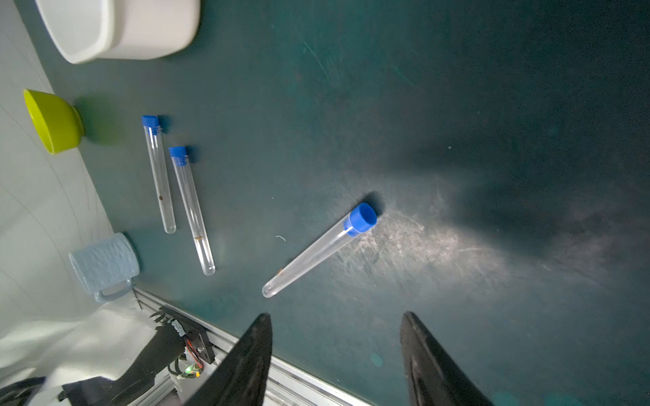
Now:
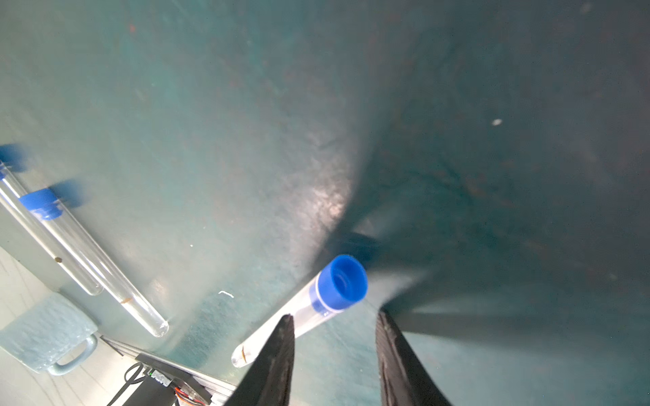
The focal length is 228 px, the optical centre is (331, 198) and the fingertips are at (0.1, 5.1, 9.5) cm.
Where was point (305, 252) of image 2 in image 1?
[348, 206]
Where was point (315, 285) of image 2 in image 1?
[348, 219]
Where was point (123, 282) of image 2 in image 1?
[199, 225]
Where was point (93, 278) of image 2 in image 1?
[183, 214]
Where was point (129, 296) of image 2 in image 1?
[200, 235]
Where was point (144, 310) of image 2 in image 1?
[205, 251]
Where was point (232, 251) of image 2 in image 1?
[298, 204]
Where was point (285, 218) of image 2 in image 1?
[343, 183]
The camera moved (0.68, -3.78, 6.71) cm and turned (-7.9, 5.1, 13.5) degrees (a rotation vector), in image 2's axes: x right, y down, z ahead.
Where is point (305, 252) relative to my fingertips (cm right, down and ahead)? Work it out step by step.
In image 1: (348, 206)
Lens distortion: small
With the camera's turn undone = (348, 206) rotated by (7.9, -5.1, -13.5) degrees = (326, 173)
Disparity in y = 173 − 252 = -79 px
Pixels from centre = 173 − 198 = -25 px
Depth = (focal length × move down − pixels from centre × move ahead) / disparity = (228 × (-3.78) − (-25) × 6.71) / (-79) = (-861.84 − (-167.75)) / (-79) = -694.09 / (-79) = 8.8 cm
Right of the camera ≈ -1.0 cm
Down from the camera ≈ 1.9 cm
From the fingertips = (right, down, depth) − fingertips = (-1.0, 1.9, 8.8) − (0.1, 5.1, 9.5) = (-1.1, -3.2, -0.7) cm
Between the fingers? no
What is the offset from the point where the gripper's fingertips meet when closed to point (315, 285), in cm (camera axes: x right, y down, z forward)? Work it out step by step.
In image 1: (348, 219)
Lens distortion: small
With the camera's turn undone = (348, 219) rotated by (7.9, -5.1, -13.5) degrees = (329, 186)
Disparity in y = 186 − 285 = -99 px
Pixels from centre = 186 − 198 = -12 px
Depth = (focal length × move down − pixels from centre × move ahead) / disparity = (228 × (-3.78) − (-12) × 6.71) / (-99) = (-861.84 − (-80.52)) / (-99) = -781.32 / (-99) = 7.9 cm
Right of the camera ≈ -0.6 cm
Down from the camera ≈ 2.8 cm
From the fingertips = (right, down, depth) − fingertips = (-0.6, 2.8, 7.9) − (0.1, 5.1, 9.5) = (-0.7, -2.3, -1.6) cm
Between the fingers? no
